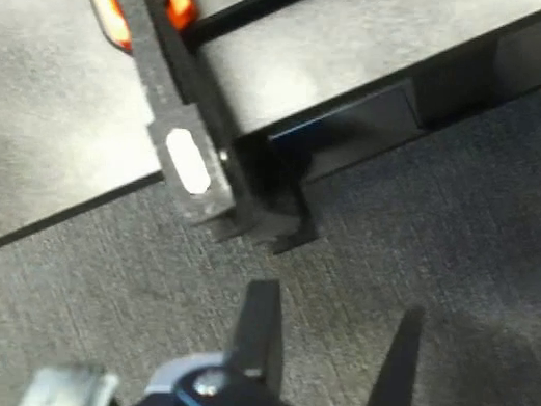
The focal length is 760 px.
Say the depth of the spot at pixel (357, 135). Answer: Approximately 0.956 m.
Distance of the spot at pixel (465, 376) from the lens? Answer: Approximately 0.995 m.
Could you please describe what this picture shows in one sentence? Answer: The picture looks down at a black, clamp-like tool with orange parts at the edge of a grey surface, above a dark grey textured floor, with dark gripper fingers visible at the bottom.
Find the depth of the spot at pixel (80, 189). Answer: Approximately 0.288 m.
